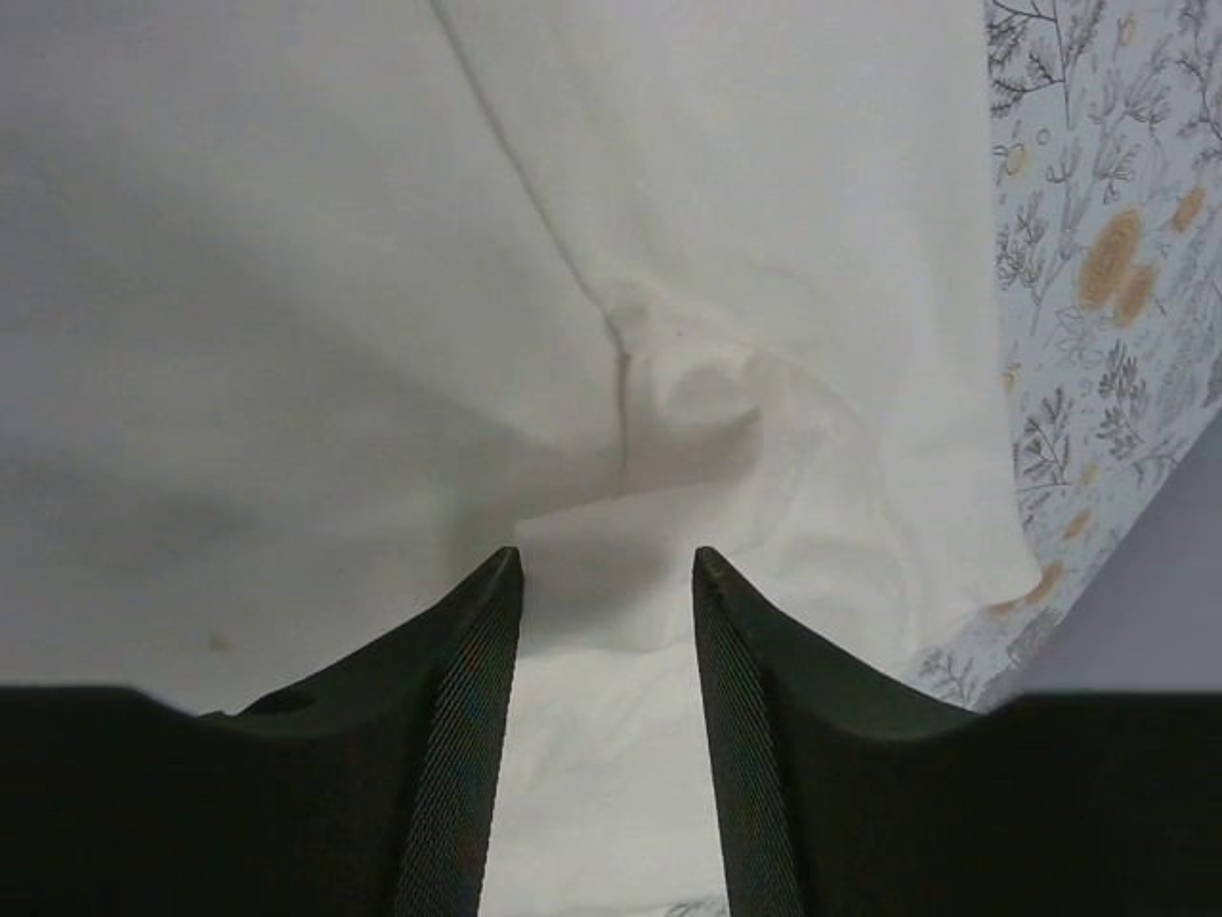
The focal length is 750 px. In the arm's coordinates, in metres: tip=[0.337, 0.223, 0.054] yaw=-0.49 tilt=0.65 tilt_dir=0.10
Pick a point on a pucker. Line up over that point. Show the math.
Pucker: pixel (657, 373)
Where the gripper would land: (521, 480)
Gap right in the picture ~ 0.037 m
Gap up in the picture ~ 0.020 m
Picture right, in the arm's axes = (cos(yaw), sin(yaw)) = (cos(-0.49), sin(-0.49)) = (0.882, -0.471)
Picture up, in the arm's axes = (-sin(yaw), cos(yaw)) = (0.471, 0.882)
Move = gap right * picture right + gap up * picture up = 0.037 * (0.882, -0.471) + 0.020 * (0.471, 0.882) = (0.042, 0.000) m
Goal = tip + move = (0.337, 0.223) + (0.042, 0.000) = (0.379, 0.223) m
Length of the move = sqrt(0.042**2 + 0.000**2) = 0.042 m
Lined up before the move (within 0.02 m)? 0.042 >= 0.02, so no
